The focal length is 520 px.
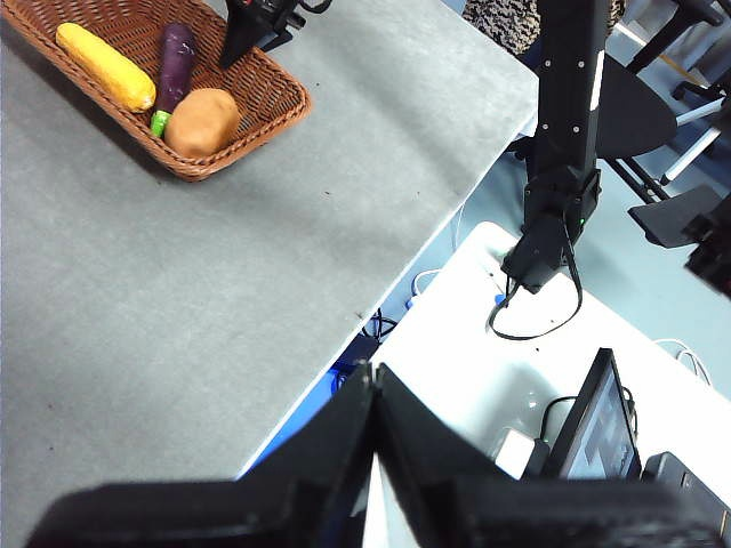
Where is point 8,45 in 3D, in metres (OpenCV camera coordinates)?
(-0.387, -0.243, 0.546)

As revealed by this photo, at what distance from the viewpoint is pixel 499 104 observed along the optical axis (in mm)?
807

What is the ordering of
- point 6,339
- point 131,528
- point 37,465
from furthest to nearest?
point 6,339 > point 37,465 > point 131,528

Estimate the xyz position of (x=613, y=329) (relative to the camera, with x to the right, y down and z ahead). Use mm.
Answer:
(304, 69, 660)

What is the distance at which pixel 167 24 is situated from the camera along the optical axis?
608 mm

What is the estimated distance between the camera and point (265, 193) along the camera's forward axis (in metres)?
0.57

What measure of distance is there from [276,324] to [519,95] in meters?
0.58

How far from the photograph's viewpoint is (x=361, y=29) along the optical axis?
77.3 cm

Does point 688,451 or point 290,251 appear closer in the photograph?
point 290,251

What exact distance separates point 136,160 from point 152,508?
1.790ft

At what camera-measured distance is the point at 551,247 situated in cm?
55.7

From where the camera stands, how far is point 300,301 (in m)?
0.52

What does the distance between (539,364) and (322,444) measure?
0.55 metres

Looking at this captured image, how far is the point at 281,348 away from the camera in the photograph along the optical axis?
48.6 centimetres

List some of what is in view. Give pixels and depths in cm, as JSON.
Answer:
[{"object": "purple eggplant", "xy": [175, 64], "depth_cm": 56.7}, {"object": "grey bench", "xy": [229, 264], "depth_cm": 51.0}, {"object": "wicker basket", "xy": [246, 115], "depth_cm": 60.0}, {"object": "brown potato", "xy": [201, 122], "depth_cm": 51.7}, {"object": "white desk", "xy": [480, 354], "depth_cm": 57.1}]

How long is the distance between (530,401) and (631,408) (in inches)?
4.87

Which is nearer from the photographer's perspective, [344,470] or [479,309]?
[344,470]

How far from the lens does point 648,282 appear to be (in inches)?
78.65
